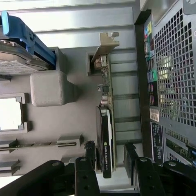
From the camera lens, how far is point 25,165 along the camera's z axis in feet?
0.898

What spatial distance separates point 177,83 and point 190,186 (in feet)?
0.358

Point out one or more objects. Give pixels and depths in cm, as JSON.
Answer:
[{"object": "gray tray", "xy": [48, 118], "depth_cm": 27.2}, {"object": "gpu", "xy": [105, 130], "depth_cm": 19.8}]

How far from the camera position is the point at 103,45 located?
0.154 meters

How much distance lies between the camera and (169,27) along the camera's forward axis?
0.176 meters

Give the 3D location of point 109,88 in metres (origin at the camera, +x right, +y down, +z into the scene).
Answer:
(0.014, -0.011, 0.199)

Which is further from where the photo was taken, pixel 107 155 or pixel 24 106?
pixel 24 106

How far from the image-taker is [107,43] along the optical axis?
15.3 cm

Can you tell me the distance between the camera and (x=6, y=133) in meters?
0.260

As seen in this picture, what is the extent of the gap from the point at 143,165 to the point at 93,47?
0.719ft

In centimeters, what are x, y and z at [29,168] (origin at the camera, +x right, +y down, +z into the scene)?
(-11.8, 12.1, 27.4)

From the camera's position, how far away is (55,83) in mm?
132

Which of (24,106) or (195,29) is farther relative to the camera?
(24,106)

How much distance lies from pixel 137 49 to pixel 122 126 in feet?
0.431

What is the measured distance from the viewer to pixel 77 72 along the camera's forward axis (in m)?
0.271

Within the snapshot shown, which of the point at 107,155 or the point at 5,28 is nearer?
the point at 5,28

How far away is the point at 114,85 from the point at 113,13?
4.90 inches

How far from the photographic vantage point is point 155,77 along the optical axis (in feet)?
0.741
